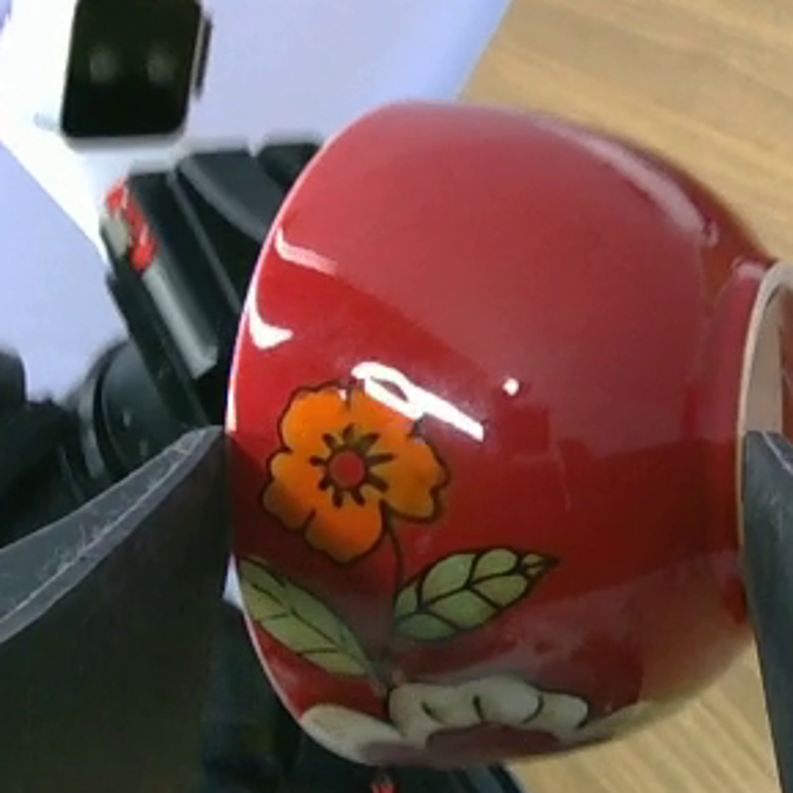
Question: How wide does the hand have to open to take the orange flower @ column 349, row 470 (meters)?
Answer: 0.021m

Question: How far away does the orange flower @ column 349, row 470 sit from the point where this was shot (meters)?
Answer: 0.133m

